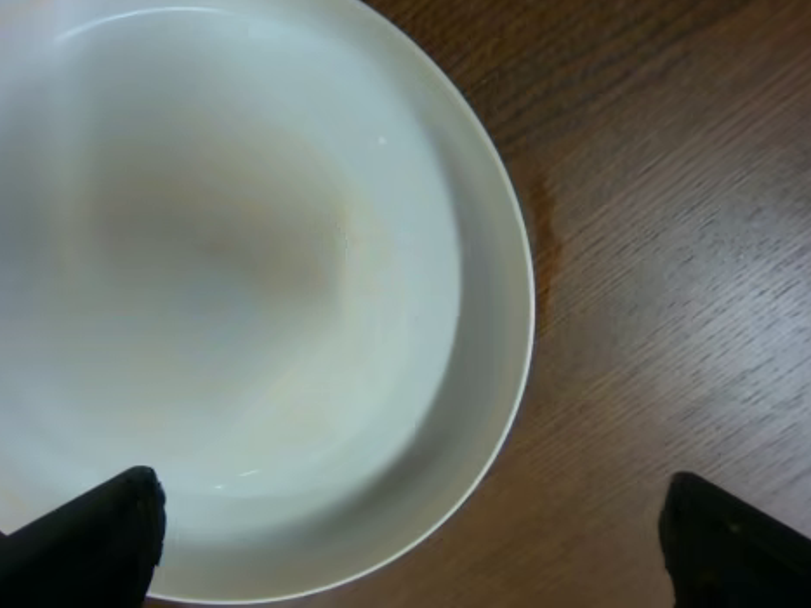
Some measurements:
The planar move that aligns the end effector with the top plate at pixel (190, 280) is 71 mm to the left and 0 mm up.
Counting only the direction the gripper points, the top plate at pixel (190, 280) is ahead of the jaw tips by 93 mm.
